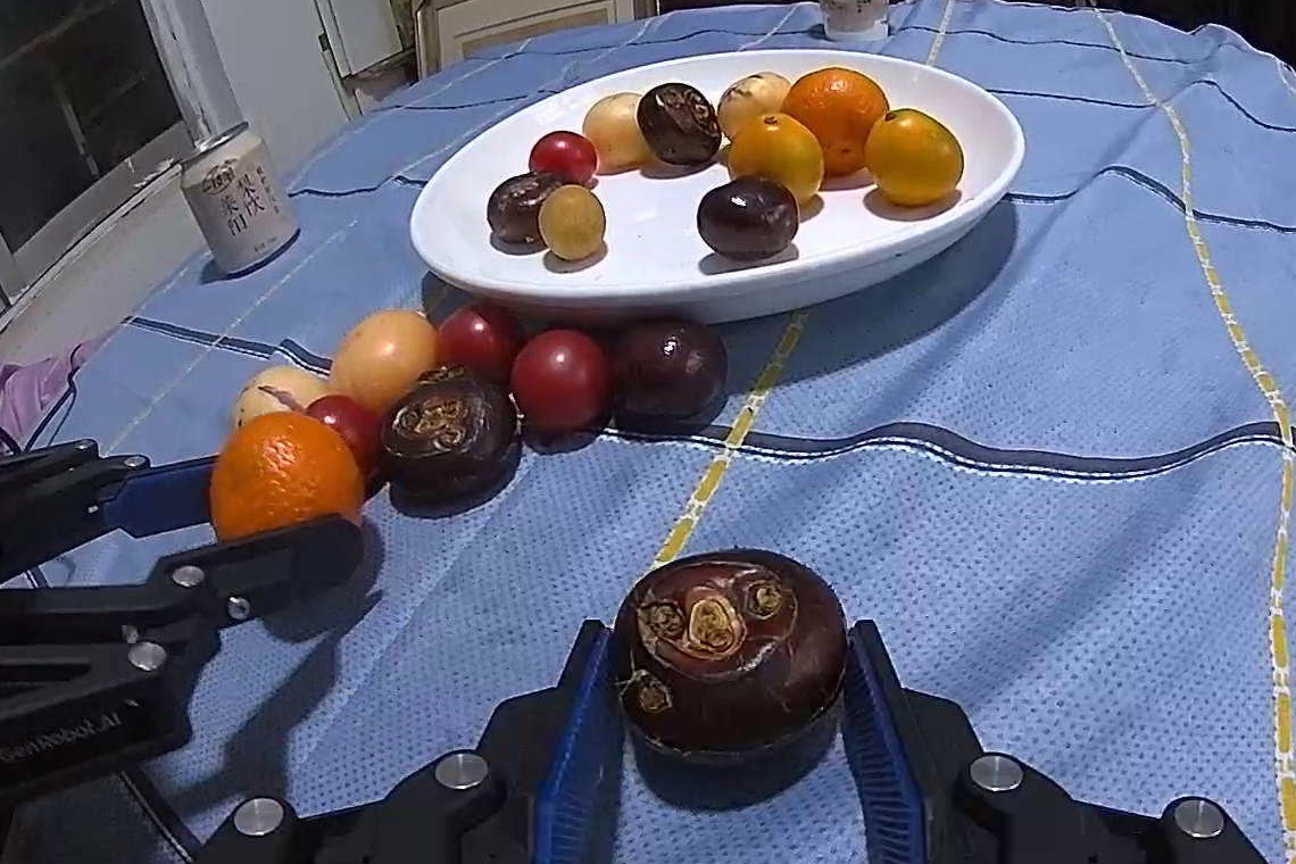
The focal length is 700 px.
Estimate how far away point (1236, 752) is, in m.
0.105
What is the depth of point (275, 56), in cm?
108.3
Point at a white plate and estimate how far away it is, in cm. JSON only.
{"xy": [838, 265], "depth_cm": 18.4}
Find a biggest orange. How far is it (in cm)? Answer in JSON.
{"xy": [282, 465], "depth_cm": 14.6}
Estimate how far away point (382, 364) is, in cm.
20.8
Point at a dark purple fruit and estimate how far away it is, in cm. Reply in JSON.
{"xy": [742, 219], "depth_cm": 22.2}
